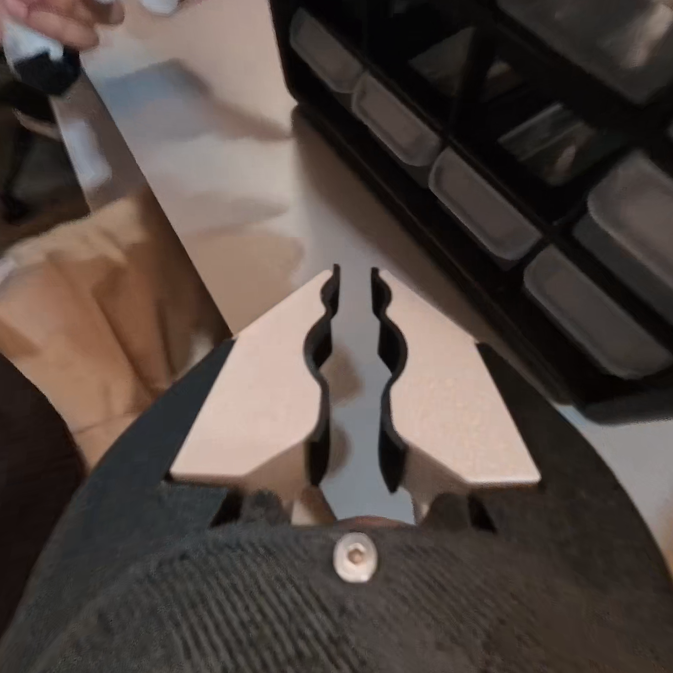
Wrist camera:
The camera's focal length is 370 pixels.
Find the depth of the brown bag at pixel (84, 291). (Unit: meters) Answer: About 0.304 m.
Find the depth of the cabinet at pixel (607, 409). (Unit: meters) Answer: About 0.141 m.
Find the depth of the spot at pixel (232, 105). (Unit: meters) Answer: About 0.244 m.
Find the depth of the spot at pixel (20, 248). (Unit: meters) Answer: About 0.336 m.
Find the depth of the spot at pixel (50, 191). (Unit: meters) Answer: About 1.154 m.
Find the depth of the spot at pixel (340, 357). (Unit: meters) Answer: About 0.189 m.
